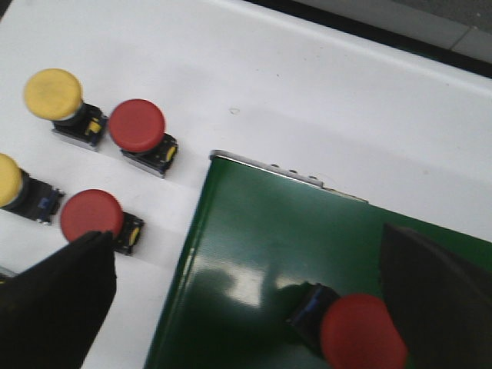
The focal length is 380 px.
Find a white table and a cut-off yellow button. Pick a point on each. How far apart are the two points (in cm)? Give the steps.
White table: at (307, 85), depth ≈ 35.7 cm
Cut-off yellow button: at (8, 181), depth ≈ 23.7 cm
Gap across the image ≈ 22.3 cm
Depth gap = 35.7 − 23.7 = 12.0 cm
Straight-line distance = √(gap across the image² + depth gap²) = √(22.3² + 12.0²) = 25.3 cm
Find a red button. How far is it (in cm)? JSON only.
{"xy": [361, 333], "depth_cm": 17.6}
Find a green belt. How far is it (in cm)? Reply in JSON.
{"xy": [254, 254], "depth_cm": 24.3}
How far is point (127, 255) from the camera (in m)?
0.293
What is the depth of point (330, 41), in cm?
37.3
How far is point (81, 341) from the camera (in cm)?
8.2
